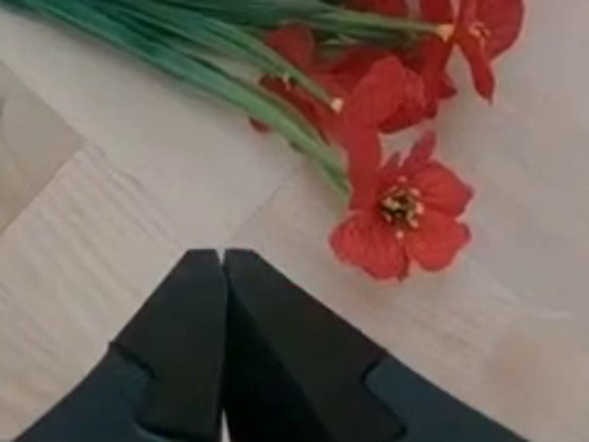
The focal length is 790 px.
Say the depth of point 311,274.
21.8 cm

